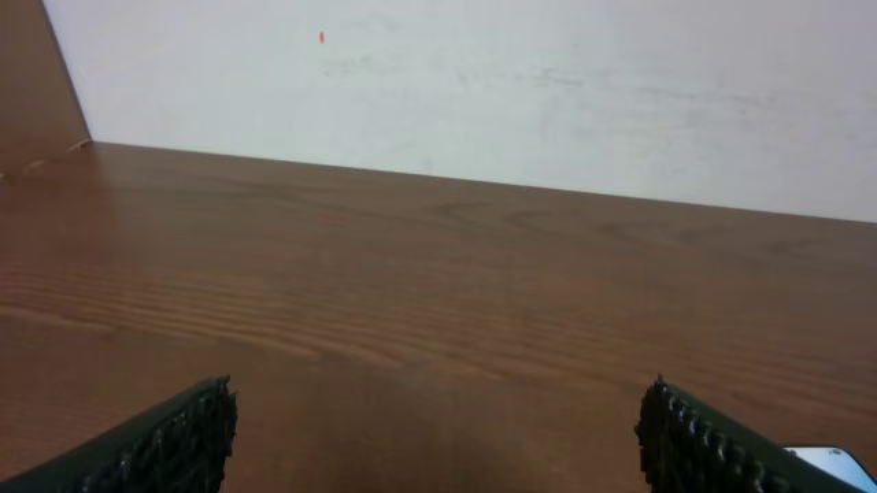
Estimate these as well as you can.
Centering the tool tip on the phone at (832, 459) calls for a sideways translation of 0.237m to the right.
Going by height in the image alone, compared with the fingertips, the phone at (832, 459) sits lower.
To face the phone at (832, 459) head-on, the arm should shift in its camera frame down.
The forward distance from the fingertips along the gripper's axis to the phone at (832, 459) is 0.113m.
